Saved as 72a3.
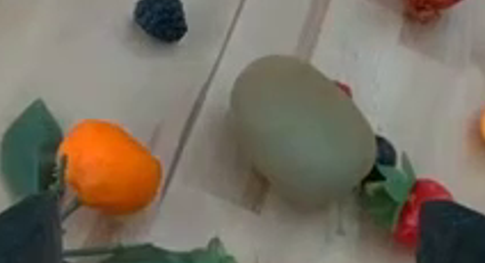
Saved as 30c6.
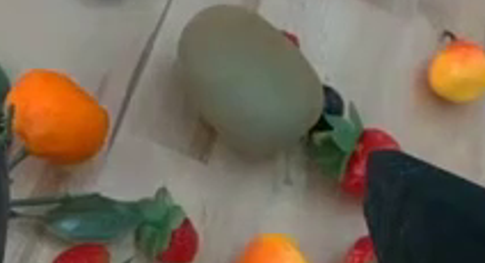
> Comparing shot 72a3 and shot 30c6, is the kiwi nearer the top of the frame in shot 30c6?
Yes
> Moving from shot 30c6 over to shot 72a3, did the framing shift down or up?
Up
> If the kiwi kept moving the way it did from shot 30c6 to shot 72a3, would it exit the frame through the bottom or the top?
The bottom
